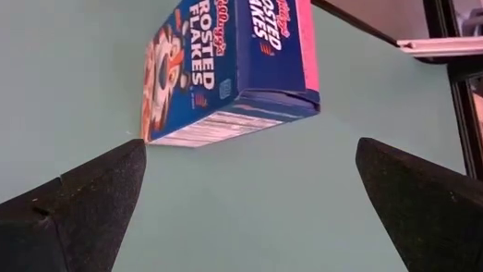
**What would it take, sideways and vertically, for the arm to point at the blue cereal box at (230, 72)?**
Left 12 millimeters, up 27 millimeters

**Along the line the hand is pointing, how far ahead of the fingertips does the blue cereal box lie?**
Roughly 17 millimeters

